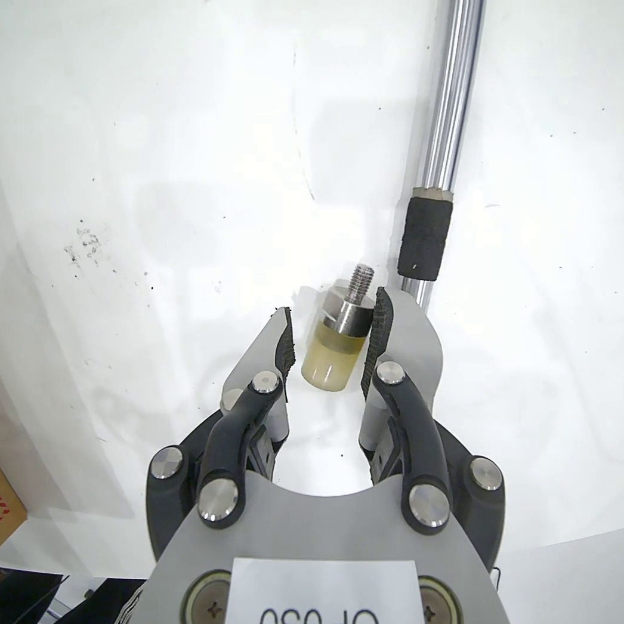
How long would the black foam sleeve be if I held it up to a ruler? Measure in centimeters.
3.3 centimeters.

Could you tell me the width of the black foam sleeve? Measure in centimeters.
1.8 centimeters.

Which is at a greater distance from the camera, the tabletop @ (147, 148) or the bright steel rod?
The tabletop.

